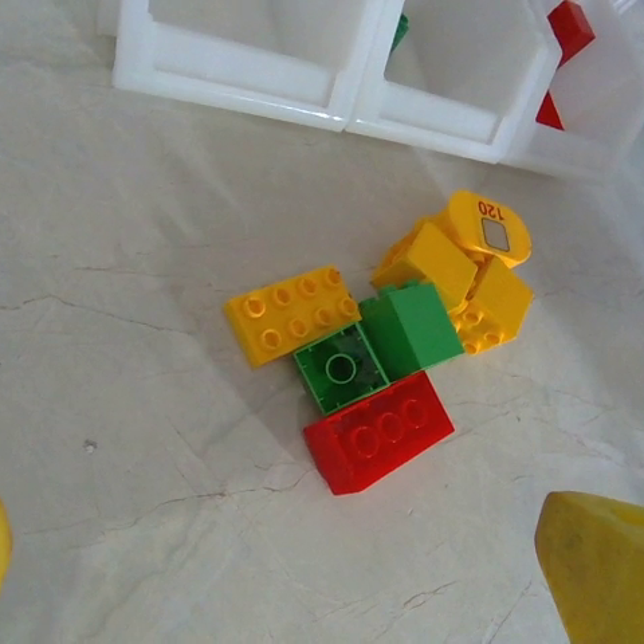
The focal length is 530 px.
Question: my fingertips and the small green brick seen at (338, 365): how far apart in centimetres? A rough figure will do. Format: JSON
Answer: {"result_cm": 15}

